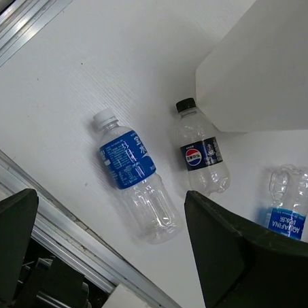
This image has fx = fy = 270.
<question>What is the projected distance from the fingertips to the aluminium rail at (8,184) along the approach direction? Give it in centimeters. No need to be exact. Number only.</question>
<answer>15</answer>
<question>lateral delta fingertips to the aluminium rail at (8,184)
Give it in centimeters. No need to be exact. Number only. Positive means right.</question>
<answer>-16</answer>
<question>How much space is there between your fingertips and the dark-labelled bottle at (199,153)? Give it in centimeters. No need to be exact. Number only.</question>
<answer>29</answer>
